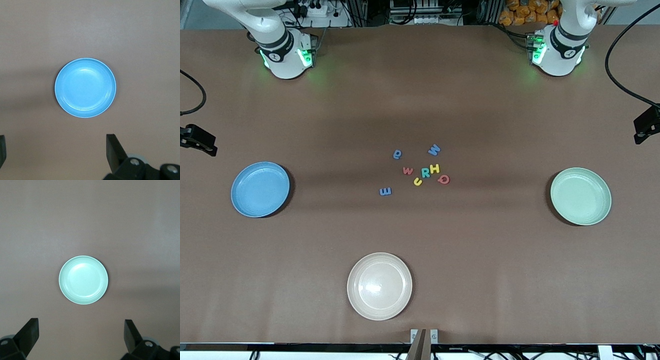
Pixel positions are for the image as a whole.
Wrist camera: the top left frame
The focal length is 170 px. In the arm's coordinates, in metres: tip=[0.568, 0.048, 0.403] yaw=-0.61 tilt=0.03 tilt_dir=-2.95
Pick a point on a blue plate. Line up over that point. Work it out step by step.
Blue plate: pixel (85, 88)
Spot straight below the gripper: (65, 76)
Offset right in the picture ≈ 0.065 m
Offset up in the picture ≈ -0.041 m
Picture right, in the arm's axes = (cos(yaw), sin(yaw)) = (cos(-0.61), sin(-0.61)) = (0.820, -0.573)
Picture up, in the arm's axes = (-sin(yaw), cos(yaw)) = (0.573, 0.820)
Move = offset right × picture right + offset up × picture up = 0.065 × (0.820, -0.573) + (-0.041) × (0.573, 0.820) = (0.030, -0.071) m
Target = tip + move = (0.568, 0.048) + (0.030, -0.071) = (0.598, -0.023) m
Length of the move = √(0.030² + (-0.071)²) = 0.077 m
Lined up to begin with (within 0.02 m)? 0.077 ≥ 0.02, so no
